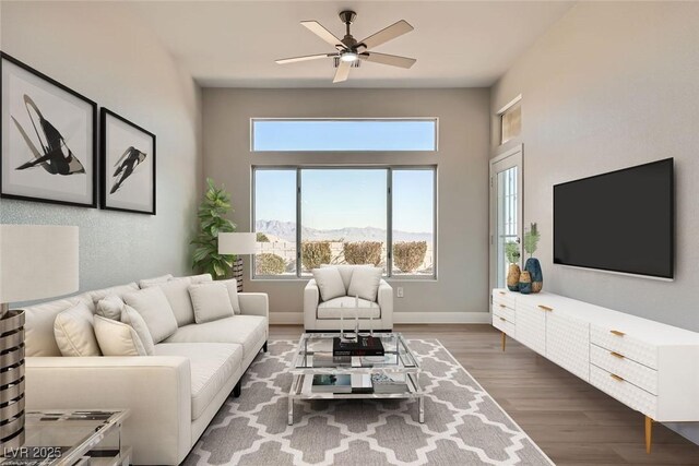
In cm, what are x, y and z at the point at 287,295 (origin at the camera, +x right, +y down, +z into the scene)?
(-85, 86, 540)

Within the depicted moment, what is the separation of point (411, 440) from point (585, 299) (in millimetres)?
2008

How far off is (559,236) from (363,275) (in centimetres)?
214

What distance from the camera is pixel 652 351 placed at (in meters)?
2.05

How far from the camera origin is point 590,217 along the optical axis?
3199 millimetres

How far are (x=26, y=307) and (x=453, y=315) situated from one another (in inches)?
183

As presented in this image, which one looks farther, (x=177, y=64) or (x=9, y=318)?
(x=177, y=64)

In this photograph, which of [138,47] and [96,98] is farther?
[138,47]

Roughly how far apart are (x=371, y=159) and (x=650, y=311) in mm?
3617

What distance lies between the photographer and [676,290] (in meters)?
2.39

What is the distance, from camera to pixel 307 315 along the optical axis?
171 inches

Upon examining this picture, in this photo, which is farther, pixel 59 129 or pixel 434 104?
pixel 434 104

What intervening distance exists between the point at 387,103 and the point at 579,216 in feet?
9.76

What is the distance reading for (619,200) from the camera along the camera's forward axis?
2857 mm

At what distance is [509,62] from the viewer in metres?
4.60

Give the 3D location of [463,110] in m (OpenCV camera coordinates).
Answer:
(1.57, -1.68, 5.39)

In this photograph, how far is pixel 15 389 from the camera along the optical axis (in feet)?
4.74

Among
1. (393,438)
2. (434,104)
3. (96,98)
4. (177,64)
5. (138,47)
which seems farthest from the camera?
(434,104)

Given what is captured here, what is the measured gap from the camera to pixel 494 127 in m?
5.28

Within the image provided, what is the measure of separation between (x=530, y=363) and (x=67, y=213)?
4005 mm

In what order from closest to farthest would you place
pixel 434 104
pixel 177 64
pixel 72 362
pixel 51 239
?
pixel 51 239, pixel 72 362, pixel 177 64, pixel 434 104

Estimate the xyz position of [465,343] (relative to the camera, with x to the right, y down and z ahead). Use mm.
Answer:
(1321, 1253, 4453)

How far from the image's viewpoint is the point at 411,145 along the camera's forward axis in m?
5.47
